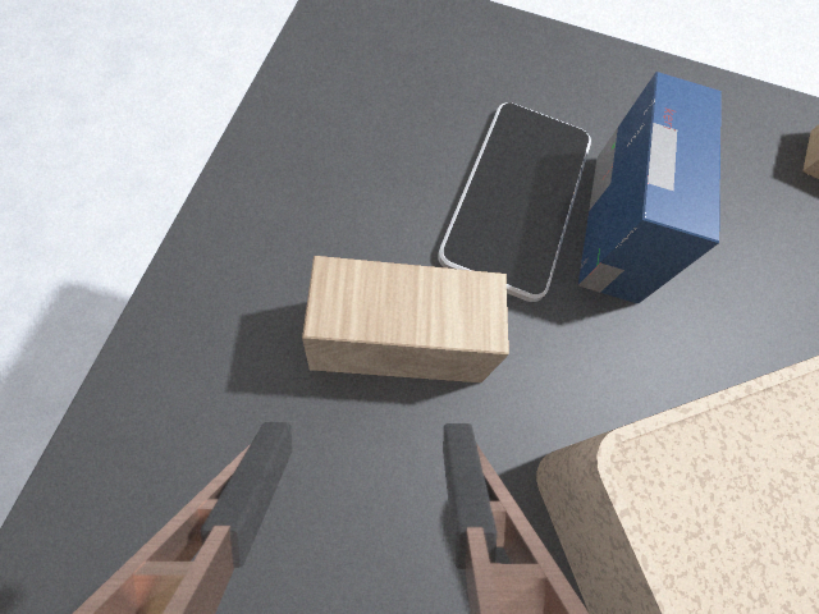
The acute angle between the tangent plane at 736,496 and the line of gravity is 90 degrees.
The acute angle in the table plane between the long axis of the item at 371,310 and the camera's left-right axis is 3 degrees.
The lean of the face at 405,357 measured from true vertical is 0 degrees.
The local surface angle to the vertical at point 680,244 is 0 degrees.
